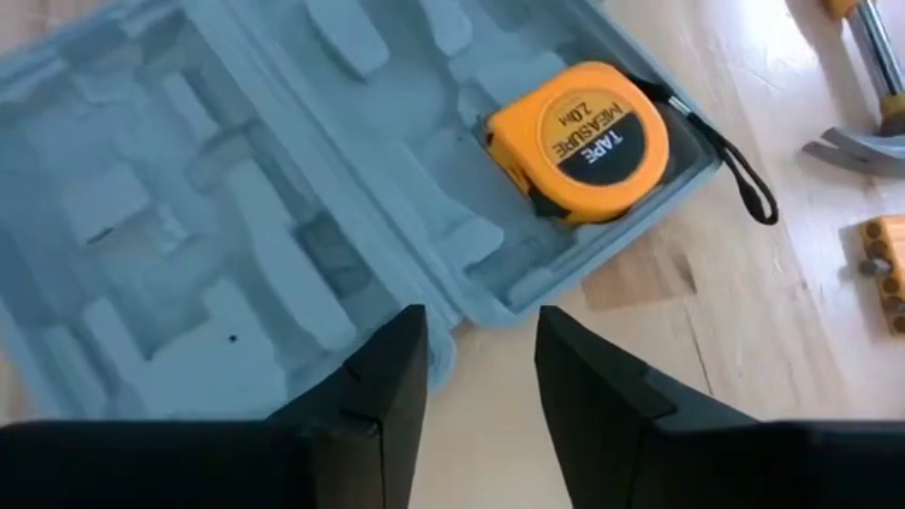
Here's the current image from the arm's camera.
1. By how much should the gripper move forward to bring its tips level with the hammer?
9.7 cm.
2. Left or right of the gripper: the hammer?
Right.
